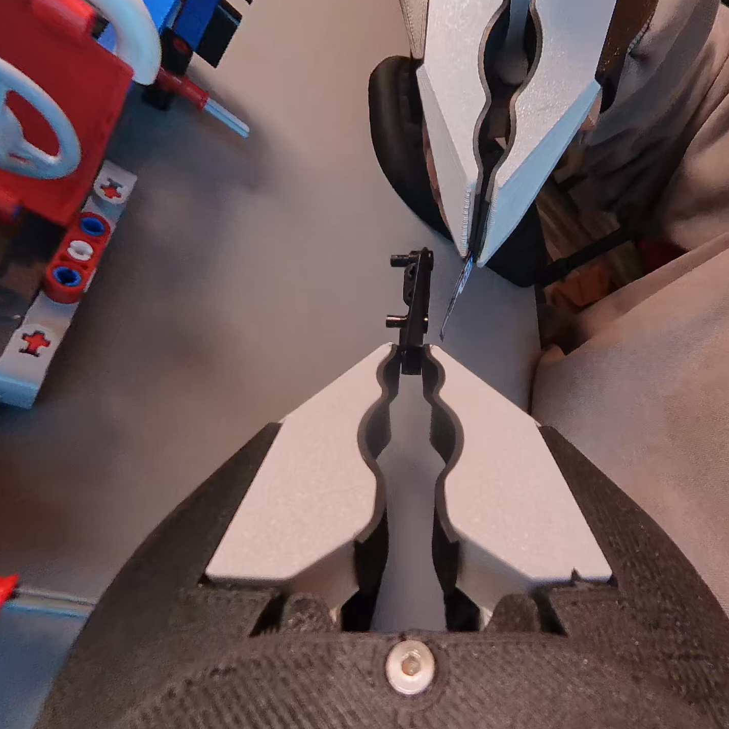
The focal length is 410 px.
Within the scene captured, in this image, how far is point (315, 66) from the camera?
24.0 centimetres

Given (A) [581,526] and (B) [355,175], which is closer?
(A) [581,526]

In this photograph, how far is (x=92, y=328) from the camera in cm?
12.5

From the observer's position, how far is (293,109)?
215 mm

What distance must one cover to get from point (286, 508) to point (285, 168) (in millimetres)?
167

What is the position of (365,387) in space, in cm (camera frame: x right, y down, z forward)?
(0.1, 0.6, 10.9)

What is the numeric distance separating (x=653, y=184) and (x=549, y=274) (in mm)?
411

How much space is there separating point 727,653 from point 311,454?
0.074 metres

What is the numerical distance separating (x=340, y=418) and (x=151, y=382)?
6.4cm

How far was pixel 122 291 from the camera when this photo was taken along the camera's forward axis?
133mm

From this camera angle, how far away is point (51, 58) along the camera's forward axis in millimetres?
96

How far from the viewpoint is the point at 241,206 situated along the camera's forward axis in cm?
17.3

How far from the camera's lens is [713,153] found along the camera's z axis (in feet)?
0.950

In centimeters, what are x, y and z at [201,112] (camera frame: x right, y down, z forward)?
(-6.2, -9.8, 17.7)

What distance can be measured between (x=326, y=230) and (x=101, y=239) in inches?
4.04

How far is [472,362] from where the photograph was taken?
0.241 m

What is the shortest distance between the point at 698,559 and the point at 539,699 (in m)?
0.201

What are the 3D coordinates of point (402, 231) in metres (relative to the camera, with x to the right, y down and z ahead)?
(0.024, -0.077, 0.241)

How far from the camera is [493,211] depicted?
13.4 centimetres
